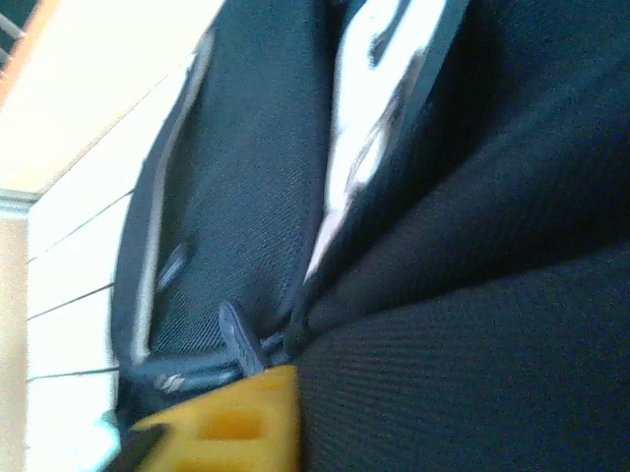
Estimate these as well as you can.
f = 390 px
Operator: nearer the camera? point <150, 19> or point <45, 367>
Robot: point <150, 19>
Operator: Do you think point <190, 435> or point <78, 278> is closer to the camera?
Robot: point <190, 435>
Operator: From where the camera is, is point <44, 69> the more distant one compared to point <62, 447>?
Robot: no
Operator: Find the real distance, not the image one, between point <81, 449> and point <150, 19>. I need it in inches. Roughly is fine.
Robot: 20 inches
Operator: How far does point <78, 278> sit from point <44, 69>? I need it in inches. Roughly is fine.
Robot: 11 inches
Operator: If you stretched a string from point <190, 435> straight to point <45, 367>, how long would it be? I need it in inches. Roughly is fine.
Robot: 27 inches
Operator: Let me know the depth of point <81, 449>. I need it in inches. Roughly is fine.
Robot: 19 inches
